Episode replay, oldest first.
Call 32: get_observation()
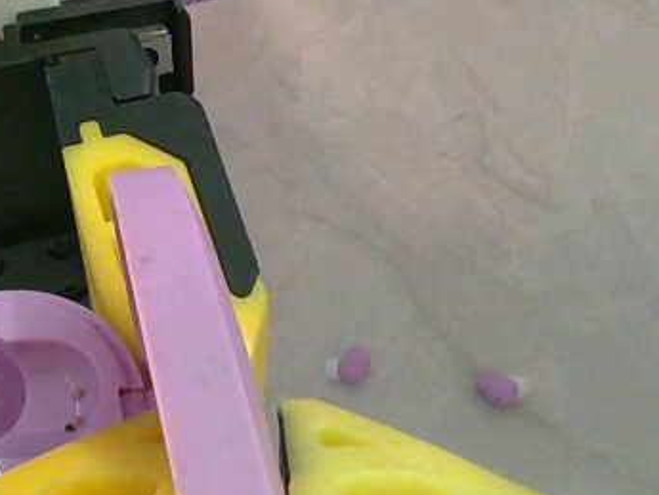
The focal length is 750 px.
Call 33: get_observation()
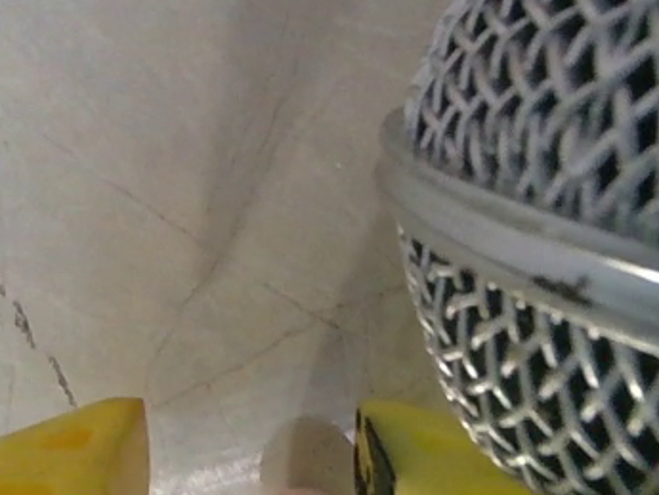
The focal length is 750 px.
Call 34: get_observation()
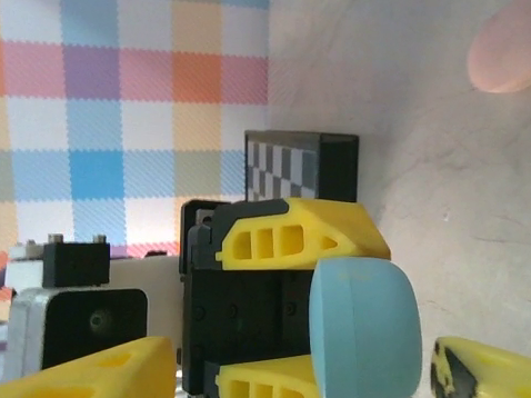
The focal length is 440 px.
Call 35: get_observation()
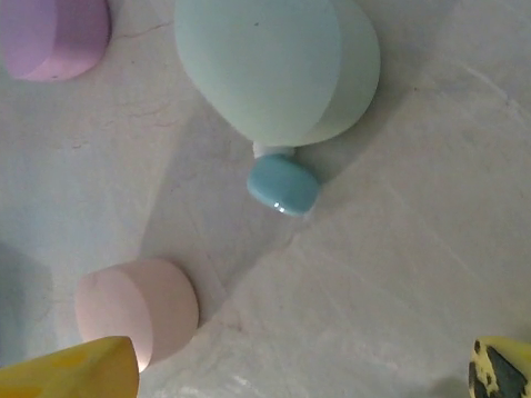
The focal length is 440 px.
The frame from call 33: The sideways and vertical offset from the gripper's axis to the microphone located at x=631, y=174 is 1 inch to the right and 2 inches up.
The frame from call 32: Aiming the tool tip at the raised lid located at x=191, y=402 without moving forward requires 0 inches to the left and 1 inch up.
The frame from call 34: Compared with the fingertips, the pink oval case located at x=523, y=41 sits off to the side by 4 inches to the right.
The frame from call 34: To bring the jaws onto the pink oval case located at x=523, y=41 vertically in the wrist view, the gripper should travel 2 inches up.
